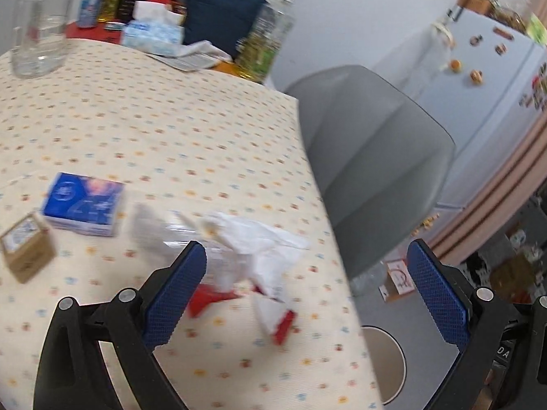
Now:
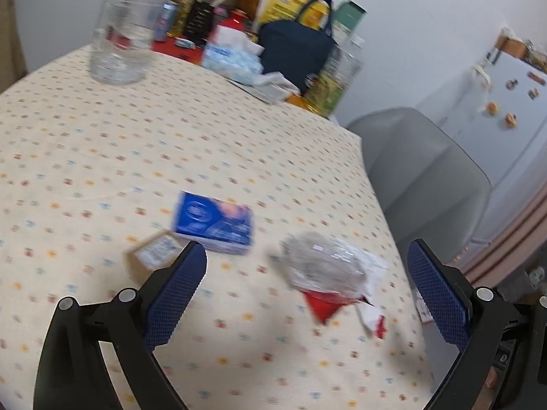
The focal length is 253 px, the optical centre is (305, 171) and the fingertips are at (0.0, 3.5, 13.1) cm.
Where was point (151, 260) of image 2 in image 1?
[12, 244]
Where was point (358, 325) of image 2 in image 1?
[254, 324]
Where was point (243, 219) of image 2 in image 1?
[108, 195]
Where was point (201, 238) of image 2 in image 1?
[64, 220]
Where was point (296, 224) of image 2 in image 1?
[183, 199]
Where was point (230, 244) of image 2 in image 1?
[90, 224]
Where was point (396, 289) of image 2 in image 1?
[320, 274]
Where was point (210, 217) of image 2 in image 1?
[73, 196]
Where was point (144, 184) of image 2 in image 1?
[33, 170]
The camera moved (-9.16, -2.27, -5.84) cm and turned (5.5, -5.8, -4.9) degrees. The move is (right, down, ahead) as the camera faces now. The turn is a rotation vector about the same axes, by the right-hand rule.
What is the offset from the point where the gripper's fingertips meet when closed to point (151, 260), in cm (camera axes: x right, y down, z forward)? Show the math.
Same point in image 1: (12, 244)
Lens distortion: too large to triangulate
Estimated depth ≈ 15.1 cm
Right of the camera ≈ -11.2 cm
Down from the camera ≈ 6.5 cm
Offset = (right, down, depth) − fingertips = (-11.2, 6.5, 15.1) − (0.0, 3.5, 13.1) = (-11.2, 3.0, 2.0) cm
Would the fingertips close on that exact spot? no
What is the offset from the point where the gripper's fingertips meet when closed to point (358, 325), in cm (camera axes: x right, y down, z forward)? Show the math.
Same point in image 1: (254, 324)
Lens distortion: too large to triangulate
Estimated depth ≈ 22.8 cm
Right of the camera ≈ 5.6 cm
Down from the camera ≈ 16.2 cm
Offset = (right, down, depth) − fingertips = (5.6, 16.2, 22.8) − (0.0, 3.5, 13.1) = (5.6, 12.7, 9.7) cm
Would the fingertips close on that exact spot? no
